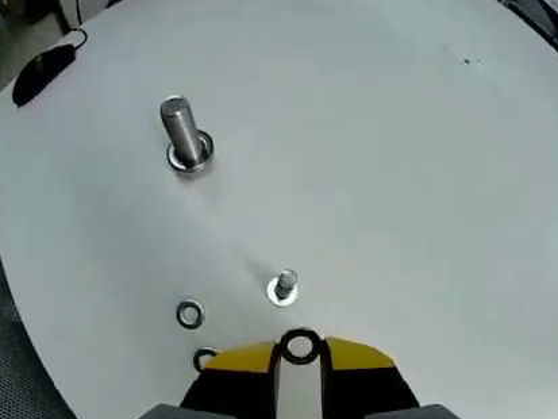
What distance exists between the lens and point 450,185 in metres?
0.22

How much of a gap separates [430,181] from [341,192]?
83 mm

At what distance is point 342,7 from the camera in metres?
0.32

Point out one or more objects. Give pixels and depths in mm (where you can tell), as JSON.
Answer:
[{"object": "white table", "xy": [419, 135], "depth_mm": 236}, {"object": "black mouse", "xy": [41, 70]}, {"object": "short threaded stud", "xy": [283, 285], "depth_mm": 173}, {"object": "small metal washer", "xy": [301, 346], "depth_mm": 166}]

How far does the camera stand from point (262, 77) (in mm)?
254

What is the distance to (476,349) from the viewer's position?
164mm

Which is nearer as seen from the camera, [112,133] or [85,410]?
[85,410]

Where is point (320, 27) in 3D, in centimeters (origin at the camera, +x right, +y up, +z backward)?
(4.9, 22.3, -29.5)

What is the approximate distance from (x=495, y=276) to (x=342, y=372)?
0.662 feet

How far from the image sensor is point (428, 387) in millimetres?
155

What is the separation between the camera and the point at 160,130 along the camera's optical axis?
0.746 feet

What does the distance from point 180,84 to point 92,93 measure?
0.11 meters

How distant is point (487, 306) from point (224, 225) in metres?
0.22

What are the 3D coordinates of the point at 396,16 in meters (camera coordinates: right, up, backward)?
(0.171, 0.288, -0.326)

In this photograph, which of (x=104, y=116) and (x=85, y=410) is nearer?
(x=85, y=410)

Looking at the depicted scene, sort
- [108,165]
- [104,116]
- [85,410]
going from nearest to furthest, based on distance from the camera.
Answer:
[85,410]
[108,165]
[104,116]

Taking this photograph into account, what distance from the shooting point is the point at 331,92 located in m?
0.25

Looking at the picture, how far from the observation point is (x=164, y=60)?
266mm
